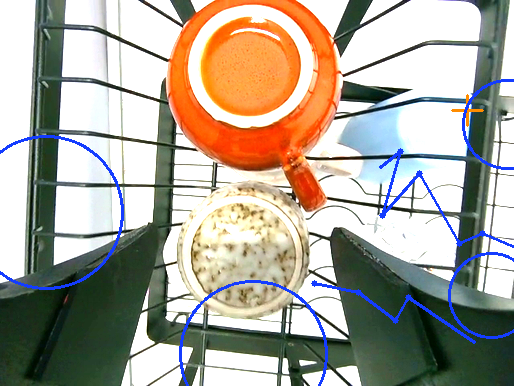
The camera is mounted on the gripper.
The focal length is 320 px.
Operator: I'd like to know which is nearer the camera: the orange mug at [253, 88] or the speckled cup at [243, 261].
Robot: the orange mug
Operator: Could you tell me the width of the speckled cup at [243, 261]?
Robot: 6 centimetres
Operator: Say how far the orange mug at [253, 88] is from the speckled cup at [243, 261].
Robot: 8 centimetres
